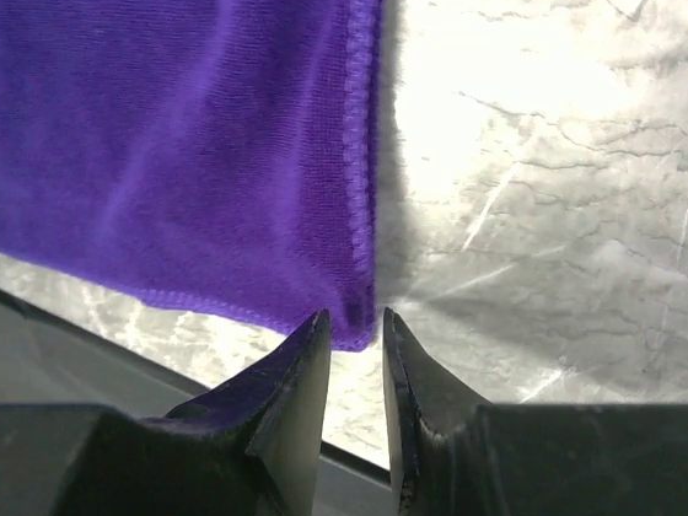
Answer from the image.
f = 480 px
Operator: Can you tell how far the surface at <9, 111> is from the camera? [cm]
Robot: 20.8 centimetres or so.
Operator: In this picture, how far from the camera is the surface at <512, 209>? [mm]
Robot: The camera is 133 millimetres from the surface at <512, 209>.
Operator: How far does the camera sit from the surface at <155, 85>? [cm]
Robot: It's about 16.6 centimetres away.
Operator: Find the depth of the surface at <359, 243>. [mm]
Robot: Roughly 155 millimetres.
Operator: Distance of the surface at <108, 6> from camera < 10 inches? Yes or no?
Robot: yes
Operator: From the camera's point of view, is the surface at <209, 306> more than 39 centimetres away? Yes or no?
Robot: no
